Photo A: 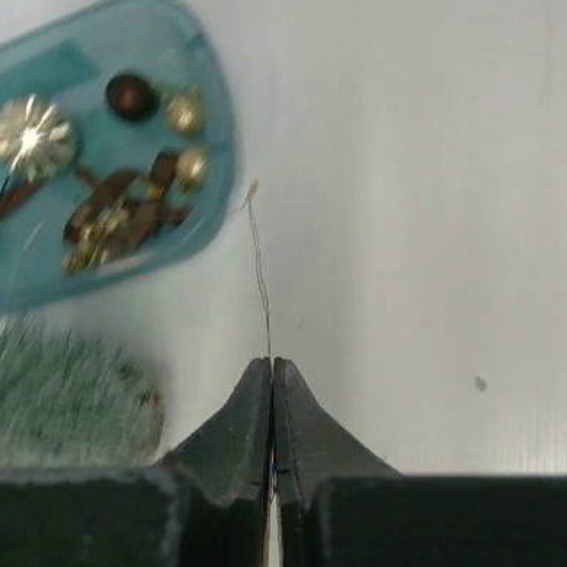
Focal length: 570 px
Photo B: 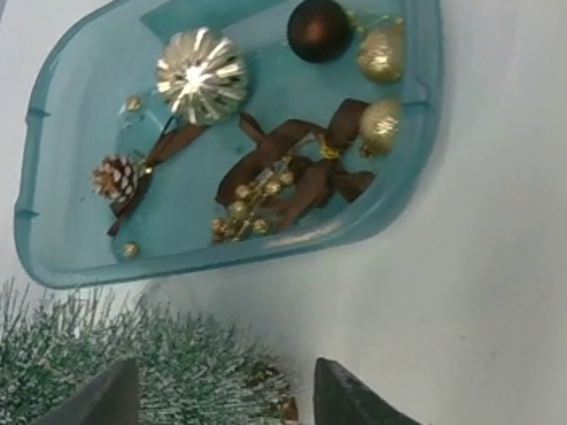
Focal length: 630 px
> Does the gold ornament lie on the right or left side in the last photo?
right
